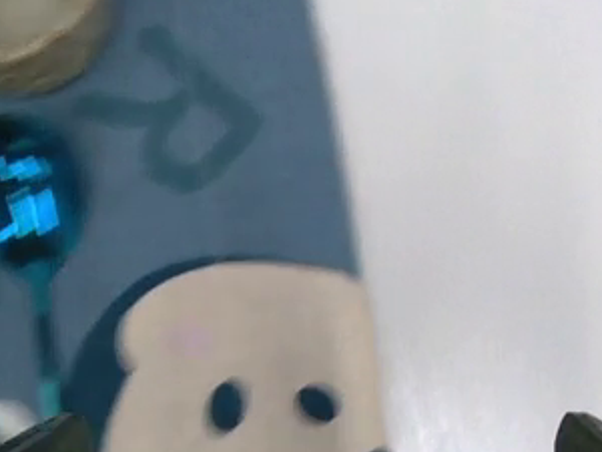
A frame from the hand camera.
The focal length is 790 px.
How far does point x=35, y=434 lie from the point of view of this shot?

about 13.1 centimeters

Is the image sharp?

No, it's quite blurry.

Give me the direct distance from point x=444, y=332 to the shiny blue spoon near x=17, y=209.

about 15.1 centimeters

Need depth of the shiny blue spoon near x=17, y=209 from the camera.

about 25.8 centimeters

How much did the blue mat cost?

The photo can't show what the mat cost.

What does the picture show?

A blurry close-up of a blue mat with a bread-slice shape that has dark eyes, a shiny blue spoon and part of a round tan object, beside a plain white surface.

